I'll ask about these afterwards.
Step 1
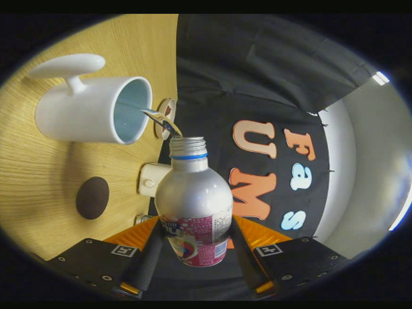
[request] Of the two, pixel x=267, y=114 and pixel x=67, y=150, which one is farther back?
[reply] pixel x=267, y=114
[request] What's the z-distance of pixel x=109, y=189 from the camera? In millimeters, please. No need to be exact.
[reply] 271
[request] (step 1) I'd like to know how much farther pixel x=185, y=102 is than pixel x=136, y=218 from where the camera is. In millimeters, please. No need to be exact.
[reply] 422
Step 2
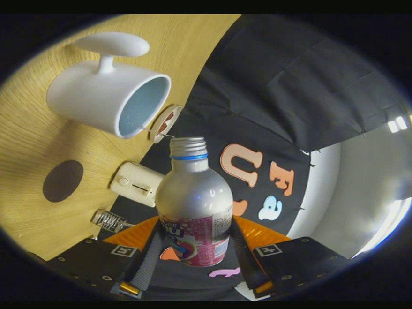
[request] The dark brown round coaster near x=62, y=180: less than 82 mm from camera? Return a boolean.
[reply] false
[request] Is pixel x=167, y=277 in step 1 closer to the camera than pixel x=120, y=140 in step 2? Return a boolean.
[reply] false
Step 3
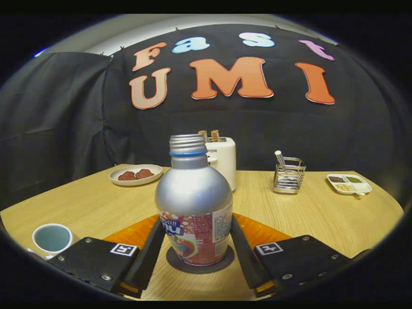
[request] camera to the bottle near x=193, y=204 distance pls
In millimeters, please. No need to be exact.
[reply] 96
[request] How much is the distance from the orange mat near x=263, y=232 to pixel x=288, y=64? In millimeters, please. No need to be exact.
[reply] 747
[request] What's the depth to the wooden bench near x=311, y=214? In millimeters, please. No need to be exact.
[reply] 261
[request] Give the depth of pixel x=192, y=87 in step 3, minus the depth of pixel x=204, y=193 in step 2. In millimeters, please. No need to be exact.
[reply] 558
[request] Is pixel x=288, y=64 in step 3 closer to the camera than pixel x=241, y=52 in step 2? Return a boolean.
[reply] true
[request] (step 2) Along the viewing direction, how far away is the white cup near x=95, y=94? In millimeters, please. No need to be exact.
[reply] 80
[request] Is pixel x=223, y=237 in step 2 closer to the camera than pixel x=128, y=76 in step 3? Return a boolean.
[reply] true
